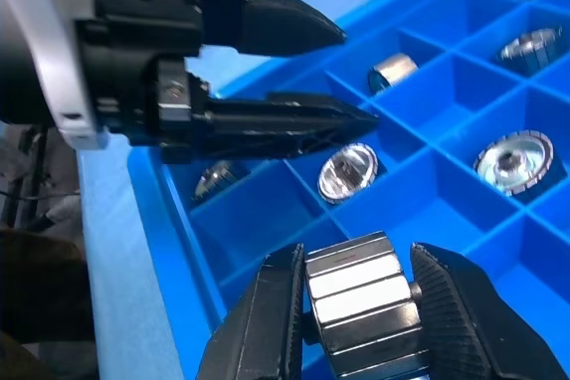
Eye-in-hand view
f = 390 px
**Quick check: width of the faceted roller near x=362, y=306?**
Around 0.024 m.

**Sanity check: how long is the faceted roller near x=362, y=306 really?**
Around 0.035 m.

